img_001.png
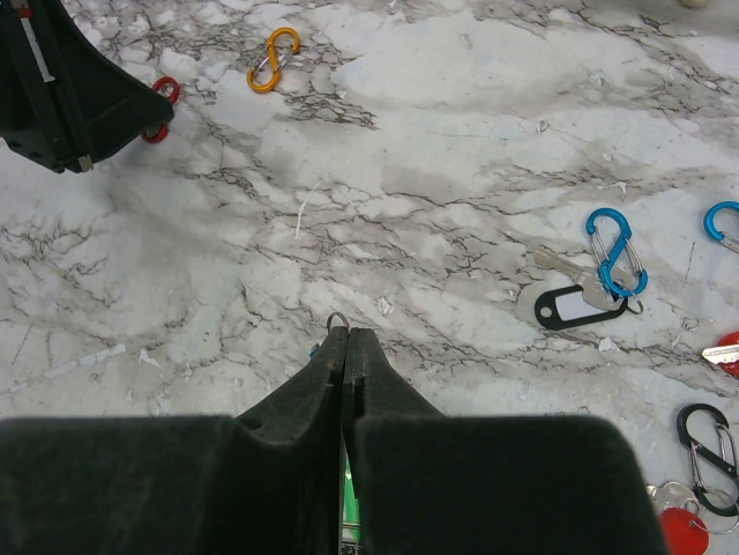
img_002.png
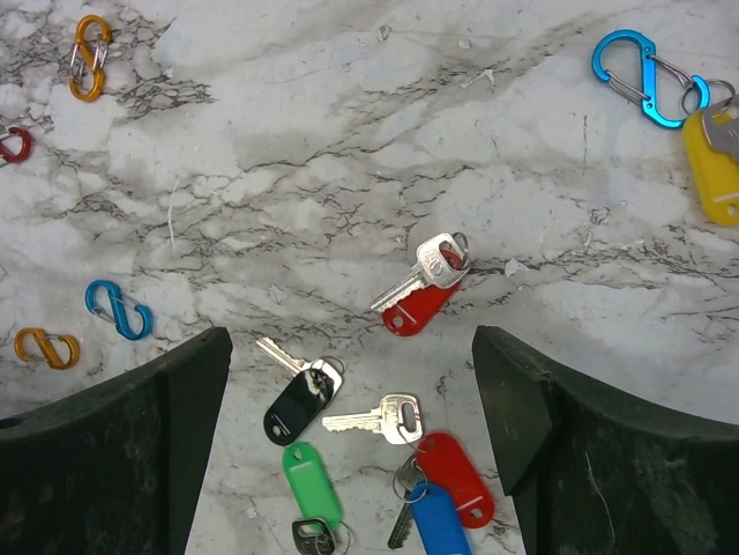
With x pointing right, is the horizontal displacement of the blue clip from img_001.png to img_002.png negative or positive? Negative.
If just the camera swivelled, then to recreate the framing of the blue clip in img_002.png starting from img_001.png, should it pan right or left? Right.
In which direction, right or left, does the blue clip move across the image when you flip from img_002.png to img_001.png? Right.
